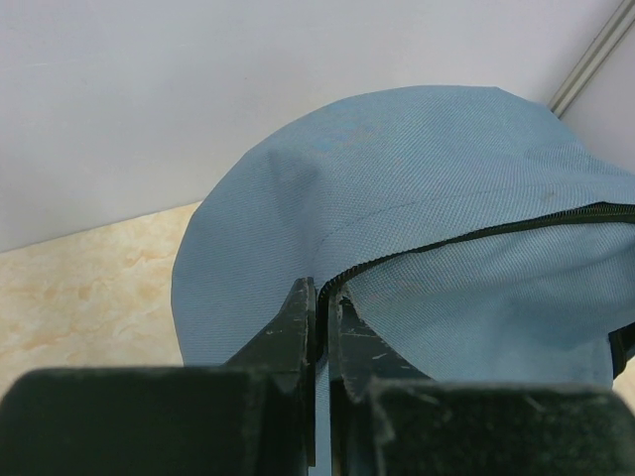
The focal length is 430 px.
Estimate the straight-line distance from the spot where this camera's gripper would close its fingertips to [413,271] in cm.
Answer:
3.3

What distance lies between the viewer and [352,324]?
0.332ft

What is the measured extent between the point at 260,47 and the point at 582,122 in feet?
2.244

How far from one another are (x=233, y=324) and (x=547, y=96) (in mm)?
864

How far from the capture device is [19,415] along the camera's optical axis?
0.032m

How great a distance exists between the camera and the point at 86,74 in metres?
0.409

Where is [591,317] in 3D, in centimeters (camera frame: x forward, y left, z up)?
(20.3, -13.2, -3.8)

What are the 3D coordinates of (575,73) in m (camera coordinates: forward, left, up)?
(0.795, -0.488, 0.310)

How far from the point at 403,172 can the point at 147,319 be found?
1.418 ft

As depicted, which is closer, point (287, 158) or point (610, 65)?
point (287, 158)

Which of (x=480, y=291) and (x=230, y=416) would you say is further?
(x=480, y=291)

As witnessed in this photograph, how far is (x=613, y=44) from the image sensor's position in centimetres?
73.1

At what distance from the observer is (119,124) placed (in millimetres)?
466

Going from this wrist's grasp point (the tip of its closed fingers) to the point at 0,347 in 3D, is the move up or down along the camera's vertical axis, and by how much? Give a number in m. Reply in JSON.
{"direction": "down", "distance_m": 0.100}

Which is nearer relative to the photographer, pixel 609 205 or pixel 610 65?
pixel 609 205

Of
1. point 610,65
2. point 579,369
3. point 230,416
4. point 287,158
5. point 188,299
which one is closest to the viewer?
point 230,416

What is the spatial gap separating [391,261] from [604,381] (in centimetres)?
19.8

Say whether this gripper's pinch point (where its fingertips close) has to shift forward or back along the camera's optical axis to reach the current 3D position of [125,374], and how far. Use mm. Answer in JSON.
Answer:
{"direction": "back", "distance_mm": 116}

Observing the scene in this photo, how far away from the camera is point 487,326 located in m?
0.223

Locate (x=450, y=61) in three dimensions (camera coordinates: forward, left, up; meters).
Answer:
(0.628, -0.197, 0.260)

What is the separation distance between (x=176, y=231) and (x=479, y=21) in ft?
1.668

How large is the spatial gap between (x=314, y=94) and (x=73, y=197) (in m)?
0.322

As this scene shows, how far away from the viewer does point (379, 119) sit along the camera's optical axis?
193 millimetres

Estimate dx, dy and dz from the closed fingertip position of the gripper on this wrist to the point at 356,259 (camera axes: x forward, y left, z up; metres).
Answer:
(-0.010, -0.011, 0.012)

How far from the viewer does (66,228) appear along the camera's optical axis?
54.4 centimetres

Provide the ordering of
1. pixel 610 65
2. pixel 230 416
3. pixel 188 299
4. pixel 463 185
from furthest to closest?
pixel 610 65 > pixel 188 299 > pixel 463 185 > pixel 230 416

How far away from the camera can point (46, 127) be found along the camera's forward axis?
431 millimetres
